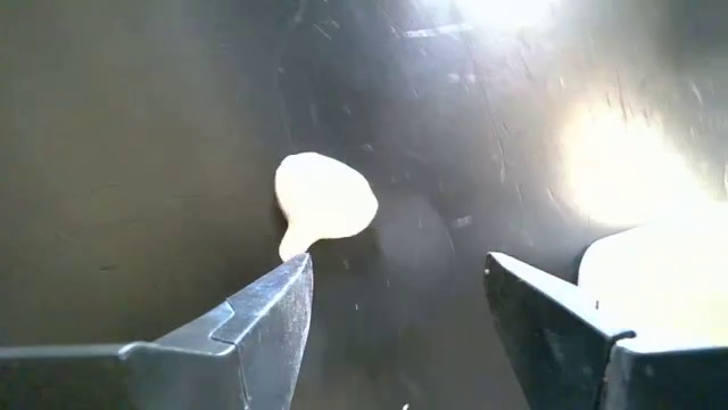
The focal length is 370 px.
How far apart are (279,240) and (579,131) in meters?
0.170

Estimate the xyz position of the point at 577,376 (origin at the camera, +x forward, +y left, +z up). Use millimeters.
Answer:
(66, -37, -31)

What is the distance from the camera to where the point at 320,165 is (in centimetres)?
14.8

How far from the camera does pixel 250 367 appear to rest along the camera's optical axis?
2.43 inches

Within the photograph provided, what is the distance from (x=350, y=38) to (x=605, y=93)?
0.503 ft

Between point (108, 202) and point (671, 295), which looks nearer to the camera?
point (108, 202)

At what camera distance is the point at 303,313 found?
0.301ft

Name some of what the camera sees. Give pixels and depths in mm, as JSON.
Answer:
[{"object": "bulb", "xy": [324, 202], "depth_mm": 144}]

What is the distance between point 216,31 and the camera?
151 millimetres

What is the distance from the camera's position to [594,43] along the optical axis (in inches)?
8.62

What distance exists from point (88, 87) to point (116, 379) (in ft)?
0.459

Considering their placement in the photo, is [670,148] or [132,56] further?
[670,148]

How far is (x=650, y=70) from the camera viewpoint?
230 mm

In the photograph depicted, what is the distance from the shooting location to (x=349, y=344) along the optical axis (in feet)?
0.474

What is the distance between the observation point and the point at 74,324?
0.119 m

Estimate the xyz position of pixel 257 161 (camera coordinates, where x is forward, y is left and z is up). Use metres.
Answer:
(0.147, 0.045, 0.018)

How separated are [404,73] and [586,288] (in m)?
0.136

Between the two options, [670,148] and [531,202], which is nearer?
[531,202]
